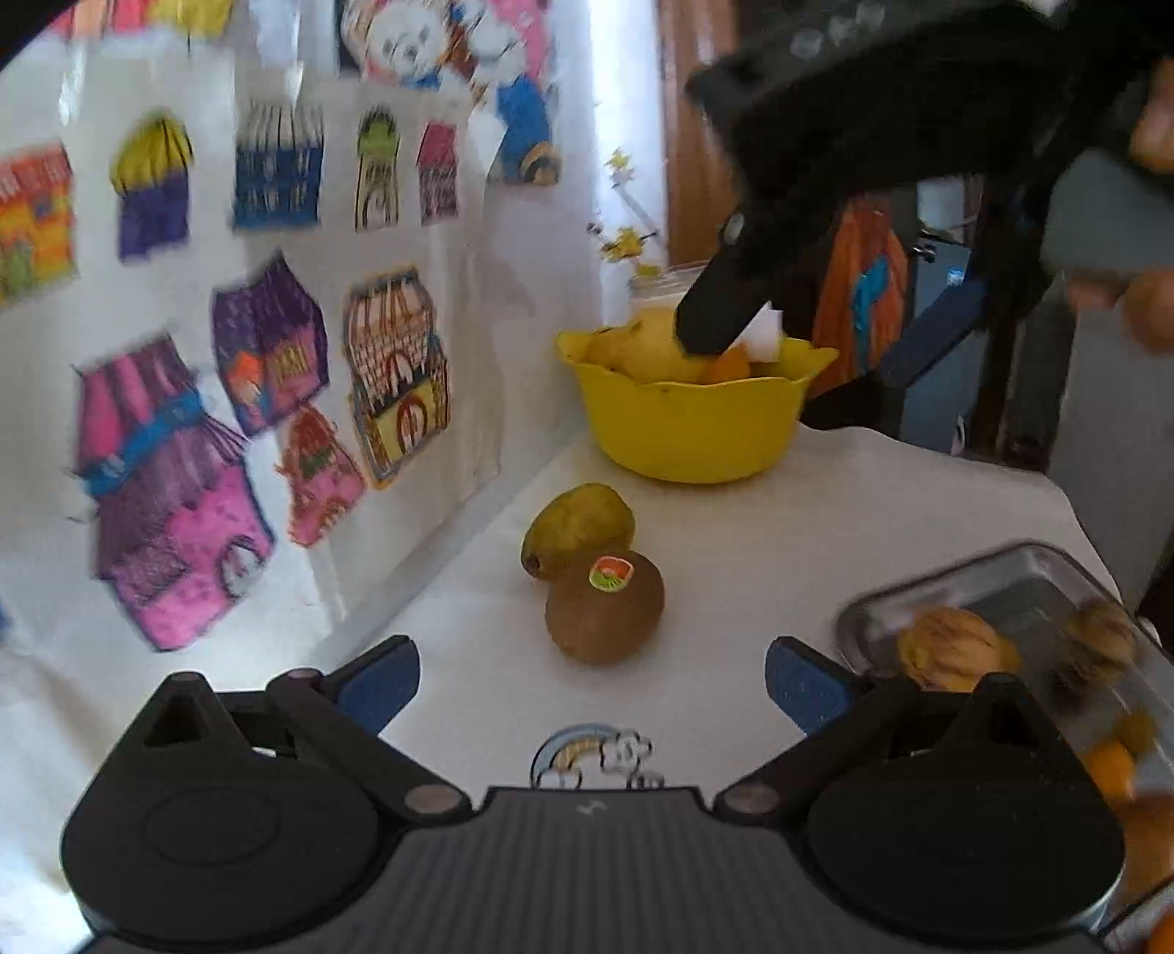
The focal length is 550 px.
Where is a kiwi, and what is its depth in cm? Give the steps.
Pixel: (605, 604)
Edges: (581, 662), (627, 548)
Span in pixels = sqrt((627 - 581)**2 + (662 - 548)**2) = 123 px
Actual span ~ 5.8 cm
Distance from the camera = focal length * actual span / span in pixels = 550 * 5.8 / 123 = 25.9 cm
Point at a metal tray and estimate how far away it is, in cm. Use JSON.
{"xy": [1025, 588], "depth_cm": 26.7}
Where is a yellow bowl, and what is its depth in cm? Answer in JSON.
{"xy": [674, 432], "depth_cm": 36.4}
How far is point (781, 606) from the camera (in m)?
0.29
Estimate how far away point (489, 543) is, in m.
0.35
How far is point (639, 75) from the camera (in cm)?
39.0
